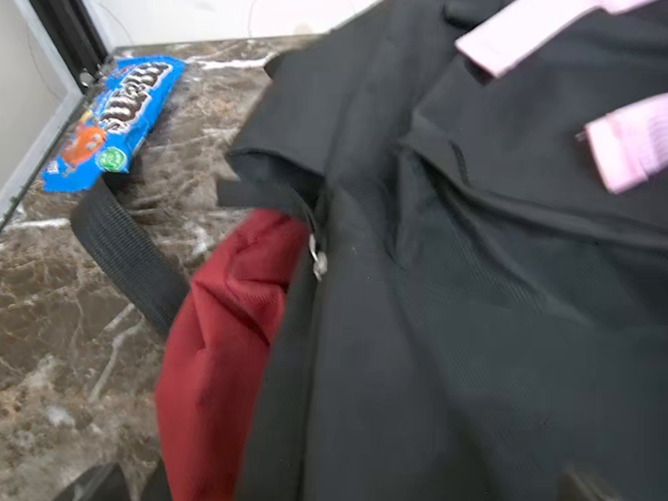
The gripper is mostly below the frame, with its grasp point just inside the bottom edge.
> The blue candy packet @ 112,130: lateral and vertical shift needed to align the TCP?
Left: 5.9 in, then up: 0.6 in.
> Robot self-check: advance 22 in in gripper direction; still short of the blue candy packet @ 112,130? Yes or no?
No.
